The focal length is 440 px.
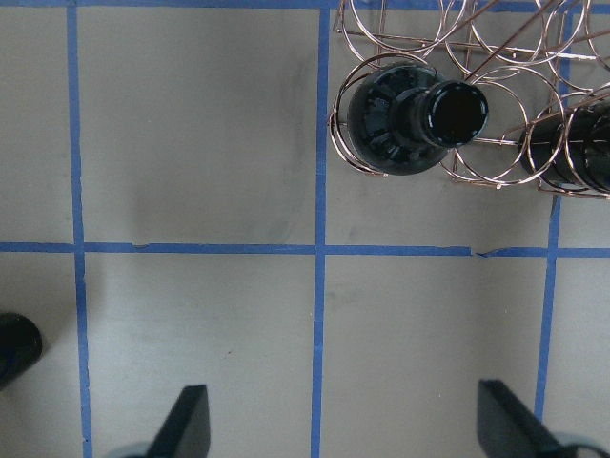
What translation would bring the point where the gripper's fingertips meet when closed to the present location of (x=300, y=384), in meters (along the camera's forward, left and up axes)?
(0.305, 0.021, -0.106)

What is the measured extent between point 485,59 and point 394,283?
0.237 metres

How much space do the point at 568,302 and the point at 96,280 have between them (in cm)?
48.7

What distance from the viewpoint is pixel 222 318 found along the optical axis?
456 mm

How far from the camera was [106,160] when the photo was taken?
436 millimetres

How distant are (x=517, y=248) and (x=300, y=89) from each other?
0.271m

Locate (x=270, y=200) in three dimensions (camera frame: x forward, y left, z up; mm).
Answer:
(442, 40, 25)

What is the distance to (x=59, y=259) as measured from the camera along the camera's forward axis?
0.448m

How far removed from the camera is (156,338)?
1.503ft

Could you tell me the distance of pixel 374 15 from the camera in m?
0.419

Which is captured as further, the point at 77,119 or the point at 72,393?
the point at 72,393

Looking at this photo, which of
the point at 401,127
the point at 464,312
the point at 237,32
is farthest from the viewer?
the point at 464,312

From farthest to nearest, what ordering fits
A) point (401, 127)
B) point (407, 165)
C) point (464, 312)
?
point (464, 312) > point (407, 165) > point (401, 127)

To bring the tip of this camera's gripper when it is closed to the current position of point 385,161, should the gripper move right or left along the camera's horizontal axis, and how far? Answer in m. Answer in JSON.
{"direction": "right", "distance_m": 0.037}

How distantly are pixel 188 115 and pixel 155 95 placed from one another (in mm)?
36

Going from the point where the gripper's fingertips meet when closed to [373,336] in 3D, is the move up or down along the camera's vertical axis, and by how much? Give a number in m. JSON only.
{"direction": "down", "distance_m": 0.055}

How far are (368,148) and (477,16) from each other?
0.239m

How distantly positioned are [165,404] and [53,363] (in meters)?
0.124

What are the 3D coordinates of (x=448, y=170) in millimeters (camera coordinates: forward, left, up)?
(423, -132, 54)

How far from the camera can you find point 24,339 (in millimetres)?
431

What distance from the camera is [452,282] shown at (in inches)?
17.83

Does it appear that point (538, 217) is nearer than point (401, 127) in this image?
No

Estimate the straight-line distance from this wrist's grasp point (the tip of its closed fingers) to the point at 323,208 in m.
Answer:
0.294

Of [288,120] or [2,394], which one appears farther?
[2,394]

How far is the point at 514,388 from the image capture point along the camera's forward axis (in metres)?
0.467

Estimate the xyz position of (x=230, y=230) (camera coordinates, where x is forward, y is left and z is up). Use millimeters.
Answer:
(445, 81, -4)

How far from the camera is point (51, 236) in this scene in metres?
0.445
